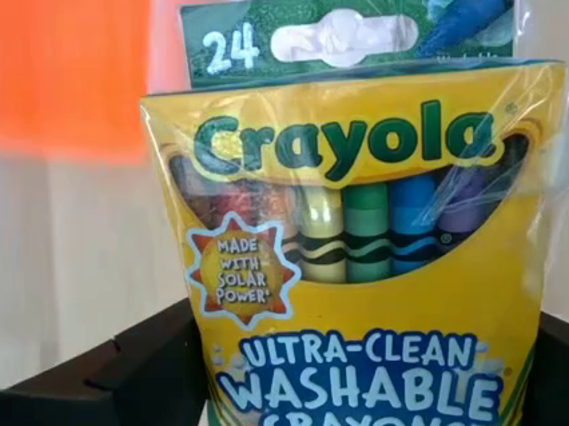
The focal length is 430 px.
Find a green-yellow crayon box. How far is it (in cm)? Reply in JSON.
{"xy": [357, 180], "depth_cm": 7.2}
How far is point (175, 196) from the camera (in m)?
0.08
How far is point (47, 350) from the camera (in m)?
0.26
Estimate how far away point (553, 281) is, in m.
0.21
